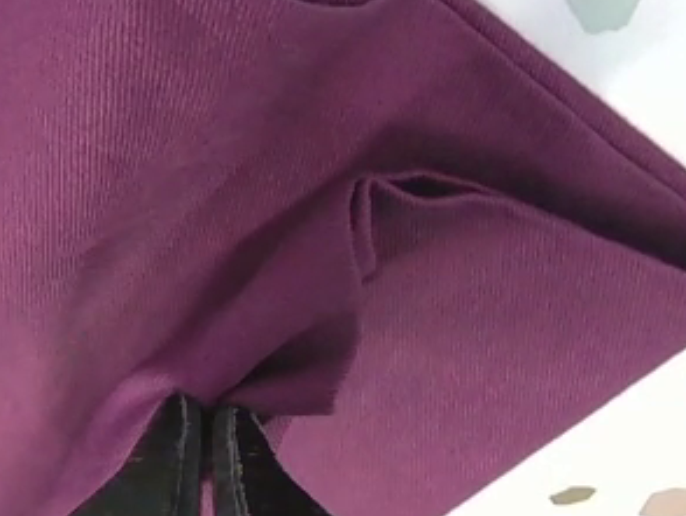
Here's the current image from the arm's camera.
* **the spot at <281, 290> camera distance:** 15.1 centimeters.
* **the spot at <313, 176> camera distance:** 14.5 centimeters.
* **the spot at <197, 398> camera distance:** 14.9 centimeters.
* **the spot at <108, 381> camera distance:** 17.8 centimeters.
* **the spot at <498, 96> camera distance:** 13.5 centimeters.
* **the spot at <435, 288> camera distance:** 15.5 centimeters.
